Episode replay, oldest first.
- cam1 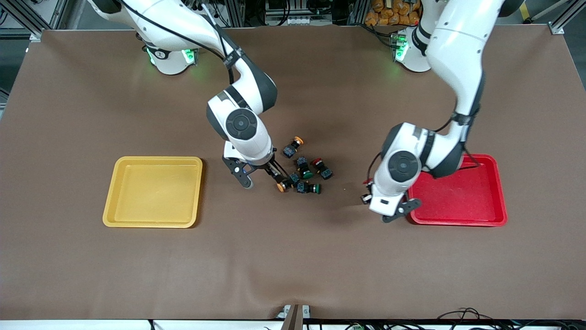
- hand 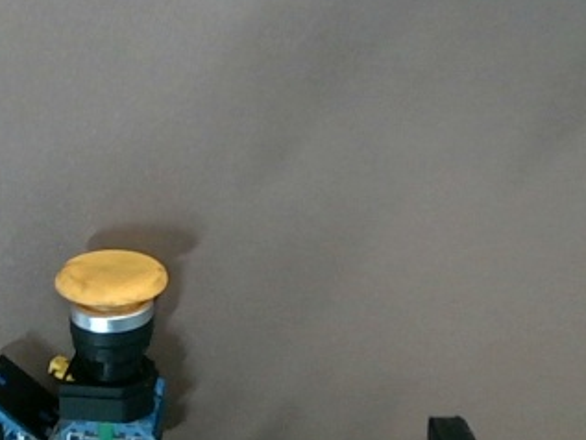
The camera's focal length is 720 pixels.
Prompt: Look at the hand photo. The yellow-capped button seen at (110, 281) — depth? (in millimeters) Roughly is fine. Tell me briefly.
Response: The camera is separated from the yellow-capped button seen at (110, 281) by 242 mm.

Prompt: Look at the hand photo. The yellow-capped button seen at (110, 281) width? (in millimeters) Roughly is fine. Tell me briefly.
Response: The real width of the yellow-capped button seen at (110, 281) is roughly 37 mm.

